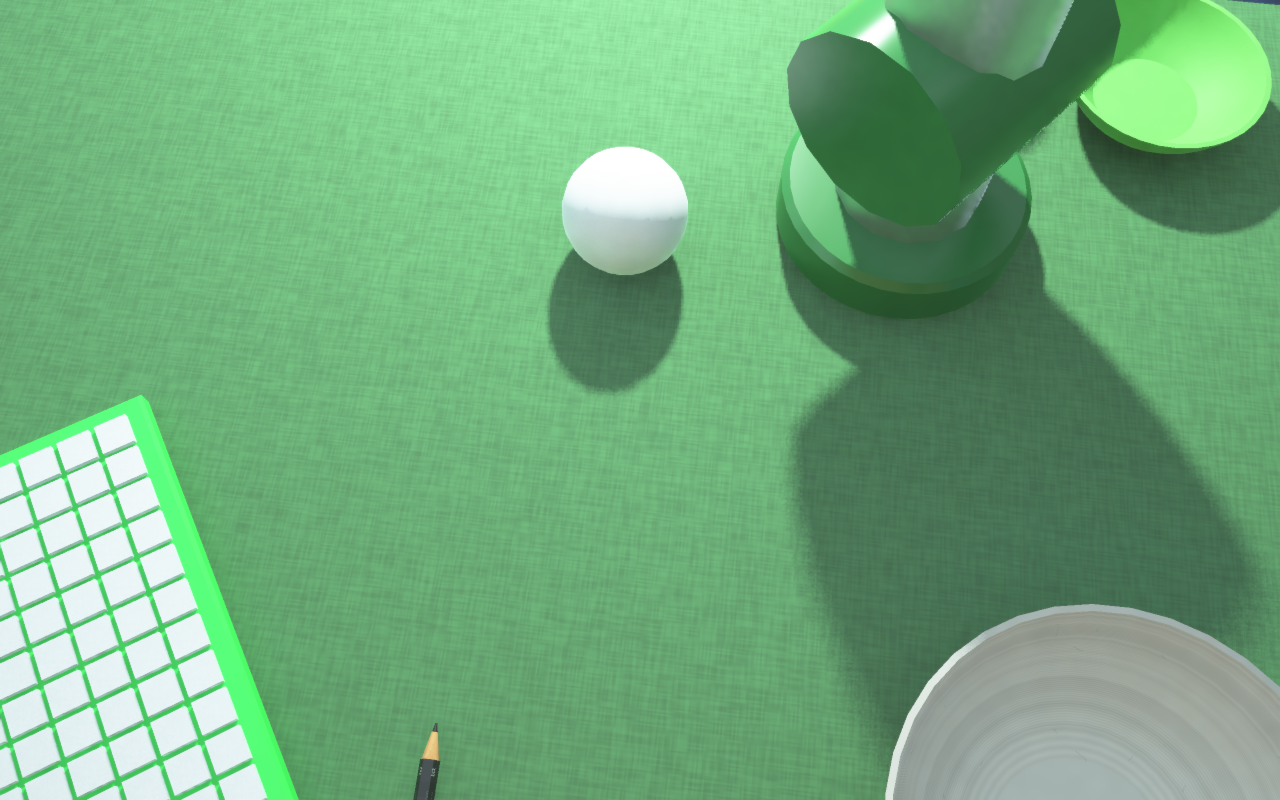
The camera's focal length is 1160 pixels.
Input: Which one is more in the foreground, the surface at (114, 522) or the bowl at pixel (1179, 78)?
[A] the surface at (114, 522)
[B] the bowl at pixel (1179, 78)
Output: A
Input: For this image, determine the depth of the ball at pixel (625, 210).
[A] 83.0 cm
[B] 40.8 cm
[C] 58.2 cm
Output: C
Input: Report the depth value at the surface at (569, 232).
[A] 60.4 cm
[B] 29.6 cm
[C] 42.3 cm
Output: A
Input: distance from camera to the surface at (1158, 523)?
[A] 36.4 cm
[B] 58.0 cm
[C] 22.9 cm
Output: B
